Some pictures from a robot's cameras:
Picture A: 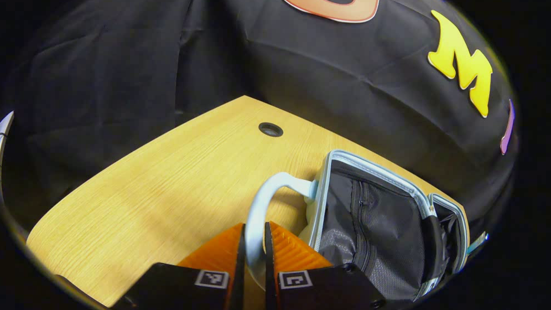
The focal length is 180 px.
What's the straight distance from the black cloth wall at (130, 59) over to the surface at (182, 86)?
My estimate is 0.197 m.
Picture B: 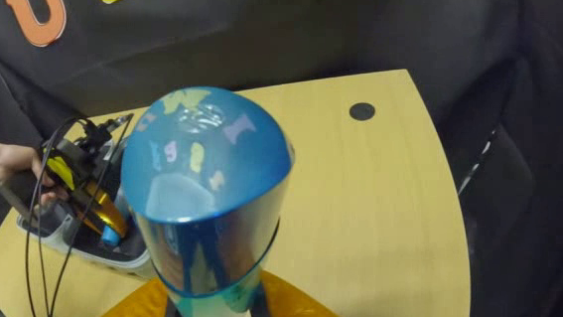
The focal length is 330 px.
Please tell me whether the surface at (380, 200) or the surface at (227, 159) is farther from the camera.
The surface at (380, 200), I'd say.
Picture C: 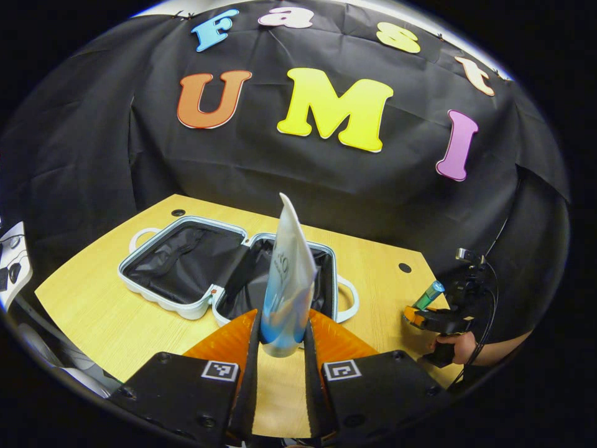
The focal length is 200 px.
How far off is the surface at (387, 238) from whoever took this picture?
Around 0.674 m.
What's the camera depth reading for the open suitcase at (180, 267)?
I'd say 0.343 m.
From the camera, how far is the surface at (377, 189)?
It's about 0.588 m away.
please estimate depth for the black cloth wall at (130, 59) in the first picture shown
0.278 m from the camera.
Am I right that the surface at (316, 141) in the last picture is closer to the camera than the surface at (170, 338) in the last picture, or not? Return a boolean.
False
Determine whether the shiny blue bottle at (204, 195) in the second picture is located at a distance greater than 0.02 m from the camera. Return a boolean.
True
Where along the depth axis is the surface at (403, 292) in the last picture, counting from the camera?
I'd estimate 0.457 m.
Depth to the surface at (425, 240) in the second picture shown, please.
About 0.419 m from the camera.
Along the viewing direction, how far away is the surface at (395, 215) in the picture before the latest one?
It's 0.464 m away.
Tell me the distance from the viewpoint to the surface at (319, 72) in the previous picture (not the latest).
I'd estimate 0.785 m.
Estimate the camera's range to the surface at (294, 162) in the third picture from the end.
About 0.277 m.
